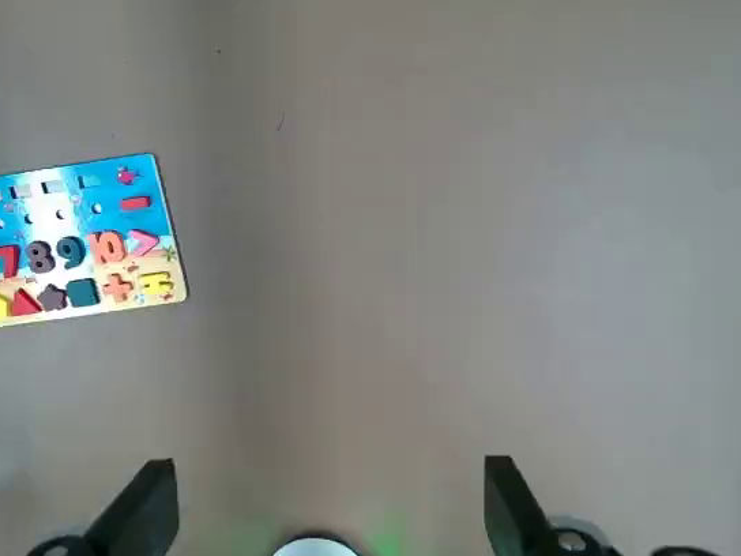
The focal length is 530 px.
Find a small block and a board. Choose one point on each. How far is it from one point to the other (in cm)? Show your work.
Small block: pixel (82, 293), depth ≈ 63.7 cm
Board: pixel (64, 241), depth ≈ 61.9 cm
Difference across the image ≈ 6.3 cm
Depth difference = 63.7 - 61.9 = 1.8 cm
Total distance = √(difference across the image² + depth difference²) = √(6.3² + 1.8²) = 6.6 cm
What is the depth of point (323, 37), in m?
0.57
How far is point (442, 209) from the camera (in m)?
0.61
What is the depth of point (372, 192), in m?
0.61
